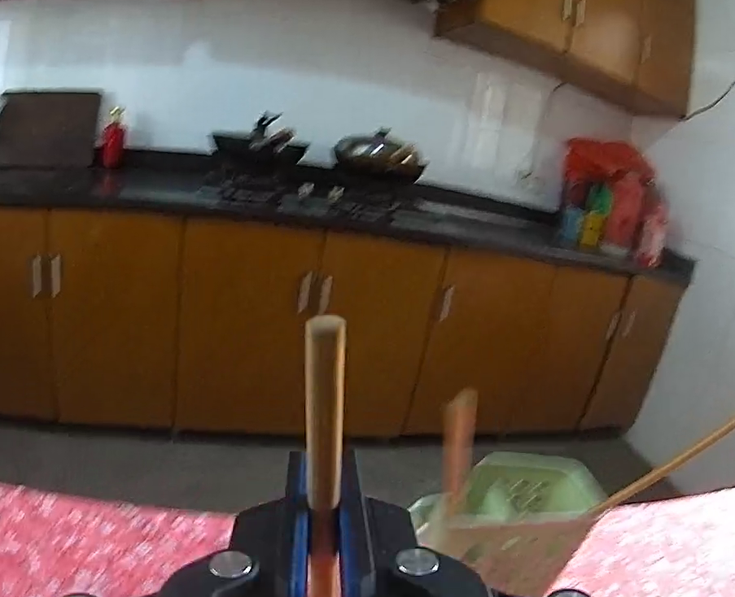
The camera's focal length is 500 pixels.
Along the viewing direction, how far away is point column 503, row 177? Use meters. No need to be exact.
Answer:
The distance between the lens and point column 503, row 177 is 2.1 m.
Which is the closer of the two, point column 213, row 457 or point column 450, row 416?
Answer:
Comparing point column 213, row 457 with point column 450, row 416, the nearer to the camera is point column 213, row 457.
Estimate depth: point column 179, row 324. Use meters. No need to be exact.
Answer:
The distance from the camera to point column 179, row 324 comes out to 1.3 m.
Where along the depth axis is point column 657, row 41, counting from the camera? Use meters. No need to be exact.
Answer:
The distance from the camera to point column 657, row 41 is 1.6 m.
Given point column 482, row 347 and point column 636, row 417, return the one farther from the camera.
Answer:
Between point column 482, row 347 and point column 636, row 417, the greater distance from the camera belongs to point column 636, row 417.
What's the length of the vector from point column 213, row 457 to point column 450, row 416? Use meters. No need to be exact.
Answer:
The 3D distance between point column 213, row 457 and point column 450, row 416 comes to 0.8 m.
